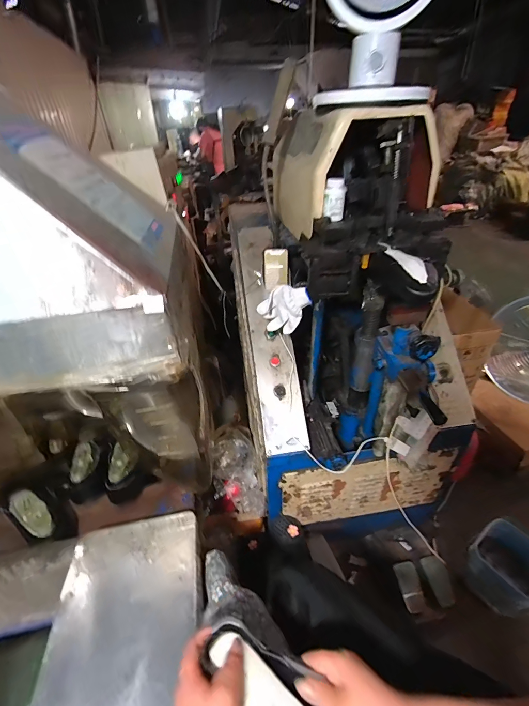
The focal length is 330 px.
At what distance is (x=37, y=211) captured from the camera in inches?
17.75

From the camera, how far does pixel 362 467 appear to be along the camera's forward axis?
41.06 inches

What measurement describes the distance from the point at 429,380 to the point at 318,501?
0.56m

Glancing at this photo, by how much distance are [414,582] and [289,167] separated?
1450 millimetres

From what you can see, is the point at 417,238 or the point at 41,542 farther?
the point at 417,238

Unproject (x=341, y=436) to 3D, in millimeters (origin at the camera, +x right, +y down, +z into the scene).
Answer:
(274, 298, 1166)

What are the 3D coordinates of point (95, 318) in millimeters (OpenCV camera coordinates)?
(-263, -54, 507)

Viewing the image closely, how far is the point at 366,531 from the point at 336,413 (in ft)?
2.11

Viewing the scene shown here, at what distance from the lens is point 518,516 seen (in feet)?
4.56

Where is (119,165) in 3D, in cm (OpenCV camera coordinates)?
(-36.3, -46.9, 81.4)

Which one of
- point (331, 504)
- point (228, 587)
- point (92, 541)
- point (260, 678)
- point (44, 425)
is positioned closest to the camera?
point (260, 678)

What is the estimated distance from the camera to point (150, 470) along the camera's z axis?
2.574ft

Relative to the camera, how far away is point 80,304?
1.623 feet

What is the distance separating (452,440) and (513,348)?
0.90 metres

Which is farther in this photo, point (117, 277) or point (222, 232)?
point (222, 232)

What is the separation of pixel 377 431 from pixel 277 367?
36.4cm

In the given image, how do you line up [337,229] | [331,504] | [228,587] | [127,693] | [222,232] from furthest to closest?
[222,232], [331,504], [337,229], [228,587], [127,693]

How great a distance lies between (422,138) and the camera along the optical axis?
0.76 metres

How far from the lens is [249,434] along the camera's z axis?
4.262 feet

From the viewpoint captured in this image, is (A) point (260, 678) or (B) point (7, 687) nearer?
(A) point (260, 678)

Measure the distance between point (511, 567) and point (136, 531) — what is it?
4.269ft

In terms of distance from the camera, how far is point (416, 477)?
108.7 centimetres

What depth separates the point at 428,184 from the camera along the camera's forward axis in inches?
31.52
